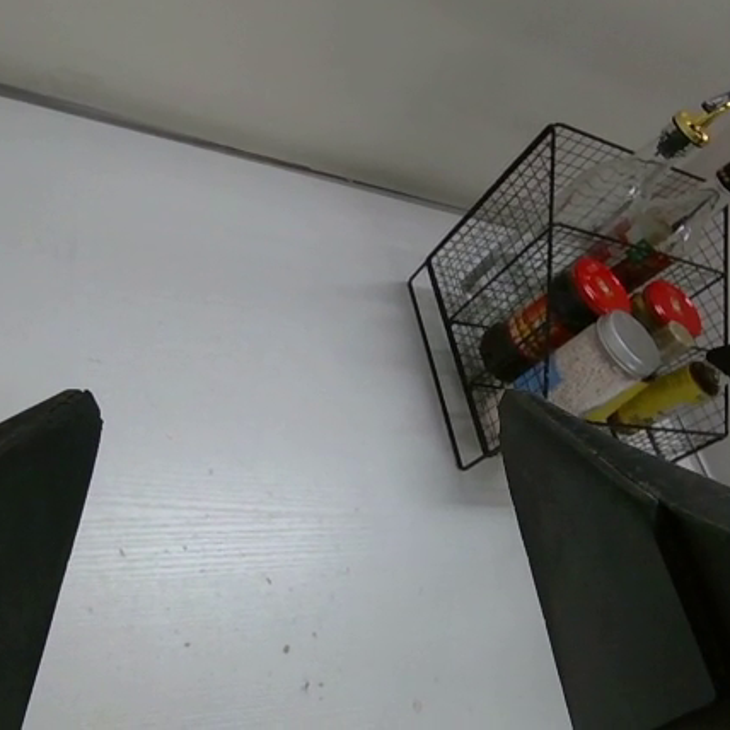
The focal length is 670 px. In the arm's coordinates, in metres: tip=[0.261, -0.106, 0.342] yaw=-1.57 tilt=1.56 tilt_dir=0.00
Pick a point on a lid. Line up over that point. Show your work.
Lid: at (628, 341)
Where the gripper would land: (57, 679)
Gap right in the picture ≈ 0.347 m
Gap up in the picture ≈ 0.237 m
Picture right, in the arm's axes = (cos(yaw), sin(yaw)) = (cos(-1.57), sin(-1.57)) = (0.001, -1.000)
Picture up, in the arm's axes = (-sin(yaw), cos(yaw)) = (1.000, 0.001)
Move = gap right × picture right + gap up × picture up = 0.347 × (0.001, -1.000) + 0.237 × (1.000, 0.001) = (0.237, -0.347) m
New position = tip + move = (0.261, -0.106) + (0.237, -0.347) = (0.498, -0.453) m
Distance to move = √(0.237² + (-0.347)²) = 0.420 m
Lined up before moving (within 0.02 m)? 0.420 ≥ 0.02, so no
